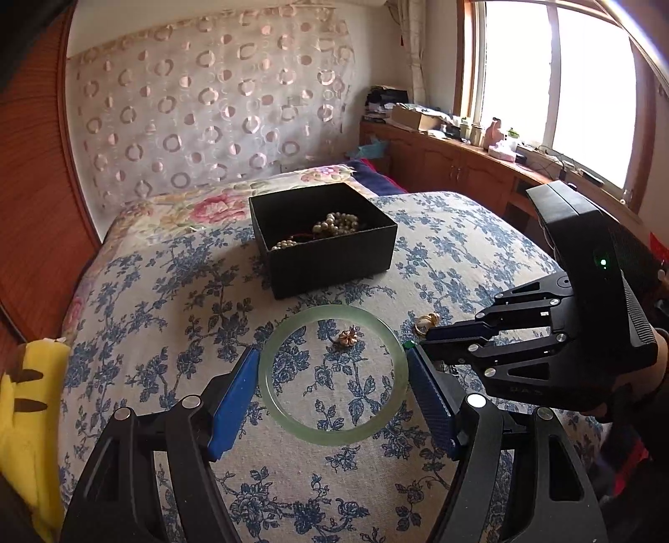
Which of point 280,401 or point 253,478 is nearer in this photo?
point 253,478

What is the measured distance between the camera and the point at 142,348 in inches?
7.43

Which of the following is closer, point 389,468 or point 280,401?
point 389,468

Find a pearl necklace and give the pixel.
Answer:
[335, 224]

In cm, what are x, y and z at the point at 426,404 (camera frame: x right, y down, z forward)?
(3.6, 4.7, 8.7)

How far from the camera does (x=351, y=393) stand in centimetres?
17.4

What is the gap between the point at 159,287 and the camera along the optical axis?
25.1 cm

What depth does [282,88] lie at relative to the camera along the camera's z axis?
155.4cm

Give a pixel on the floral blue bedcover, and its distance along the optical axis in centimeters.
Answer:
(167,293), 24.5 centimeters

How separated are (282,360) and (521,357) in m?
0.172

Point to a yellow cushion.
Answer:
(29, 401)

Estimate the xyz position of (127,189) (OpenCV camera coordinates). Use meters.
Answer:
(-1.645, -0.761, 1.451)

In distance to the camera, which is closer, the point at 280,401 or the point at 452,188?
the point at 280,401

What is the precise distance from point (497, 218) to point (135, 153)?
7.299 feet

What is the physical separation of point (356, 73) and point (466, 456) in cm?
247.7

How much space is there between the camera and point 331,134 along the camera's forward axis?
6.419 ft

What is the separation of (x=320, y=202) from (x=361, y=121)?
216.5 centimetres

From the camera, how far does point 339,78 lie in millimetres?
1644

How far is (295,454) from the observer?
139mm

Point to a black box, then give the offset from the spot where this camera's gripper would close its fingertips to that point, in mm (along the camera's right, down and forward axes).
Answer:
[330,255], offset (-3, -61, 100)

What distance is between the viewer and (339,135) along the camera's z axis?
1.990m

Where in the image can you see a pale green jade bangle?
(276, 401)
